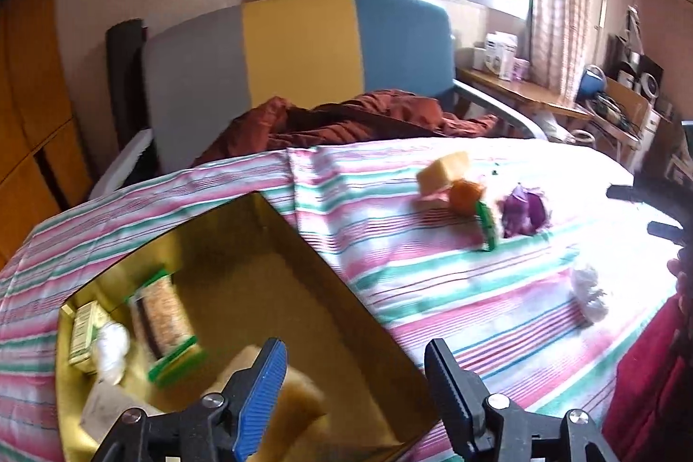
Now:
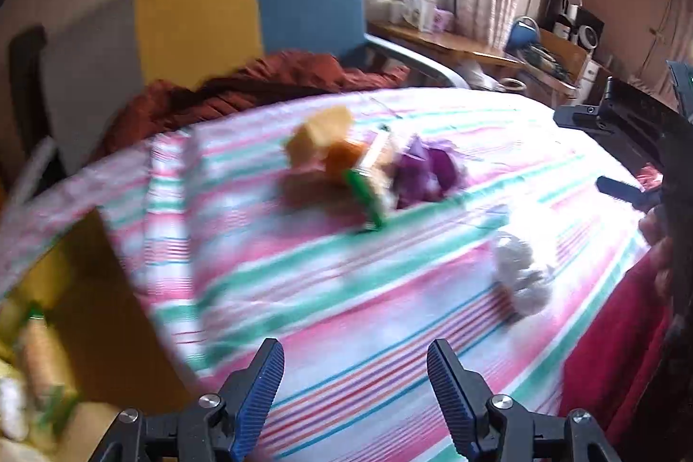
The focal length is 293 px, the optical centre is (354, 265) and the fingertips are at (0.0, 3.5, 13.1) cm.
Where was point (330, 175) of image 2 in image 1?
[451, 204]
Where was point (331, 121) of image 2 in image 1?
[457, 163]
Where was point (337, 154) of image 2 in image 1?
[461, 188]
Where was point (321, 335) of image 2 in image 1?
[455, 318]
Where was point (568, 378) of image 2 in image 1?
[620, 374]
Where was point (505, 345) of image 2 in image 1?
[577, 343]
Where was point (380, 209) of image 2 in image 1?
[495, 235]
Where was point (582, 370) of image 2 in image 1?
[630, 369]
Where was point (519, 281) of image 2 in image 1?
[590, 295]
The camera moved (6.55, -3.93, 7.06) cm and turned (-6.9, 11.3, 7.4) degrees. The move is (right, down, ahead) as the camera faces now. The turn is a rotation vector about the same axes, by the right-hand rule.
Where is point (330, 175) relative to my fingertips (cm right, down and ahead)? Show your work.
Same point in image 1: (451, 204)
Lens distortion: too large to triangulate
Estimated depth ≈ 27.4 cm
Right of the camera ≈ -2.4 cm
Down from the camera ≈ -8.8 cm
Offset = (right, down, depth) - fingertips = (-2.4, -8.8, 27.4) - (0.0, 3.5, 13.1) = (-2.4, -12.3, 14.3) cm
Between the fingers? no
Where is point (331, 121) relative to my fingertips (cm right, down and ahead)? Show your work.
Same point in image 1: (457, 163)
Lens distortion: too large to triangulate
Estimated depth ≈ 26.4 cm
Right of the camera ≈ -2.3 cm
Down from the camera ≈ -14.2 cm
Offset = (right, down, depth) - fingertips = (-2.3, -14.2, 26.4) - (0.0, 3.5, 13.1) = (-2.3, -17.7, 13.3) cm
Between the fingers? no
